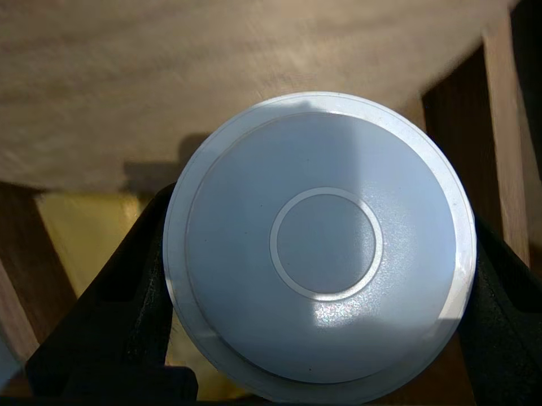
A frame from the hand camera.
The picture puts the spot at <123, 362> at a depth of 6.1 cm.
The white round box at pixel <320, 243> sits 7.4 cm from the camera.
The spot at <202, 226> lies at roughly 7.6 cm from the camera.
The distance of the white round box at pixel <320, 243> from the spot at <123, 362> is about 4.1 cm.
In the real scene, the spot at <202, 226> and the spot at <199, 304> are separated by 1.6 cm, point to point.
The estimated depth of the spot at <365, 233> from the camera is 7.4 cm.
